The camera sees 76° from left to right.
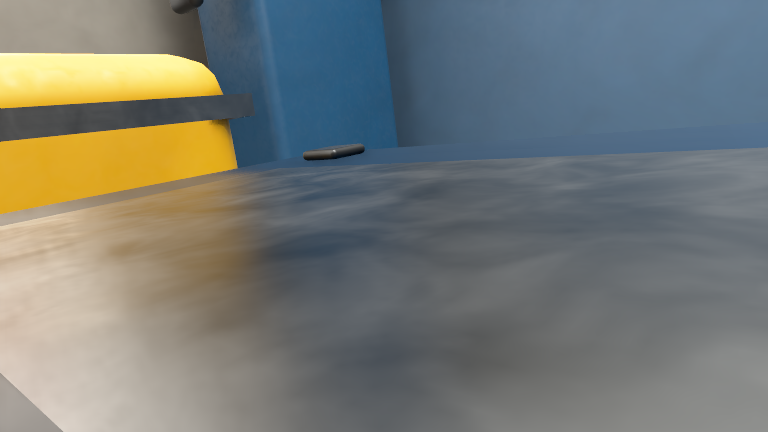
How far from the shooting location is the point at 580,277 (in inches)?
4.84

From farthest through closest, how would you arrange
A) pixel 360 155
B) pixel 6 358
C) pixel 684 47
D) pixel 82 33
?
1. pixel 82 33
2. pixel 684 47
3. pixel 360 155
4. pixel 6 358

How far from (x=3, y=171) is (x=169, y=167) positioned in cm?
21.2

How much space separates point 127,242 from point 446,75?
7.123 feet

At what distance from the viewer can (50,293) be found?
6.69 inches

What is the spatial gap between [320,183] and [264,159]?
1.54 metres

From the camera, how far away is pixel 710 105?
5.435 ft

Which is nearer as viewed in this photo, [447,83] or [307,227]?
[307,227]

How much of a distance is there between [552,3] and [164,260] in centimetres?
204.1

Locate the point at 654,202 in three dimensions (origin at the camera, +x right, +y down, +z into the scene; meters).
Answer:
(0.104, -0.005, 0.187)

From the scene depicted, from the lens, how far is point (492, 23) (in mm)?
2069

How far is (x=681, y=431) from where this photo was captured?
0.214 ft

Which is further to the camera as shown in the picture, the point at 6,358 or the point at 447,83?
the point at 447,83

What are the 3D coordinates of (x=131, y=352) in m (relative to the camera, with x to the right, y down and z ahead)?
(-0.058, 0.032, 0.113)

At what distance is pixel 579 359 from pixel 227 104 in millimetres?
847

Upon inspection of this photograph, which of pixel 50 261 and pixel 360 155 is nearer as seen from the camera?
pixel 50 261

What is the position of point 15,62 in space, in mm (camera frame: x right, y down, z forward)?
(-483, -201, 639)

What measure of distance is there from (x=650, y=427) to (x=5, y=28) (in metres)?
2.37

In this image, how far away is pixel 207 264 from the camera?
18.2 centimetres

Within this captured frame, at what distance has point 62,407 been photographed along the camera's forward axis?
0.09 meters

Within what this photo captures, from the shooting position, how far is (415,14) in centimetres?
229.3

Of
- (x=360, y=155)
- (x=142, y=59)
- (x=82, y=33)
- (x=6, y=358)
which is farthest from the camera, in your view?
(x=82, y=33)

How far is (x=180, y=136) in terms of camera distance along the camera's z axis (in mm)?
782
